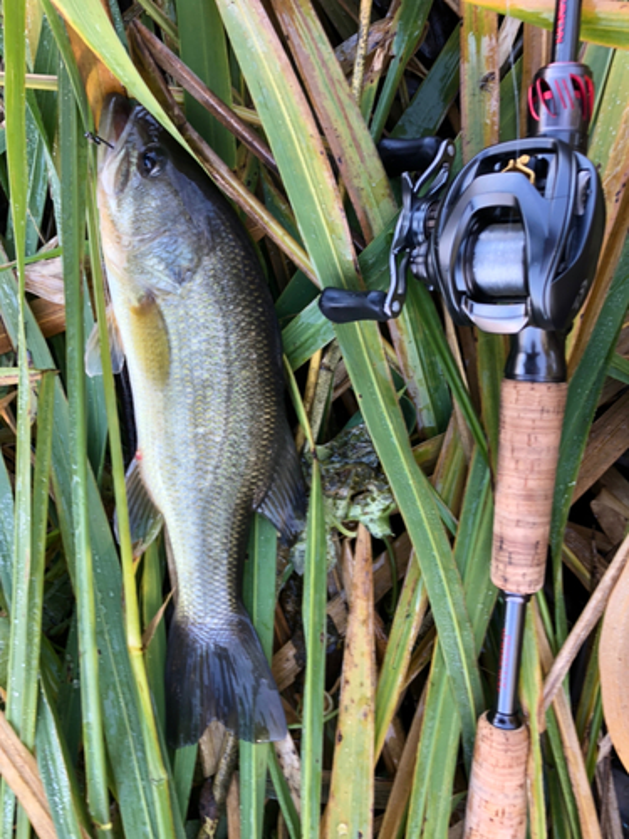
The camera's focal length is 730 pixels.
Find the real distance, not the image one, between the cork rod handle seen at (525, 482) and the baitcasting reel seen at (499, 220). Answer: 101 millimetres
Tell me the distance from the viewpoint to the cork rod handle seen at (525, 482). Answer: 287 millimetres
From this vantage point, how far off is point (25, 492)? Answer: 310 millimetres
What's the straight distance from point (25, 492) over to point (619, 613)? Answer: 259 millimetres
For this image, is the camera closer to point (547, 636) or not, when compared with point (517, 177)? (yes/no) Answer: no
